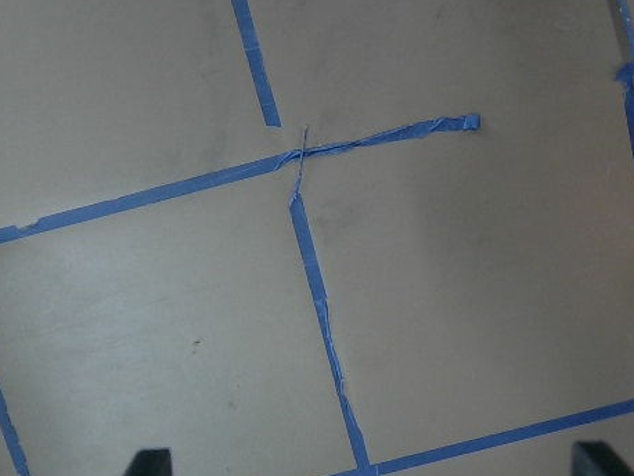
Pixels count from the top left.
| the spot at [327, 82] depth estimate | 428 mm |
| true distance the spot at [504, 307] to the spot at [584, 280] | 59 mm |
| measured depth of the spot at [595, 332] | 458 mm |
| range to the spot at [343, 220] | 444 mm |
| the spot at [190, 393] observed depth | 465 mm |
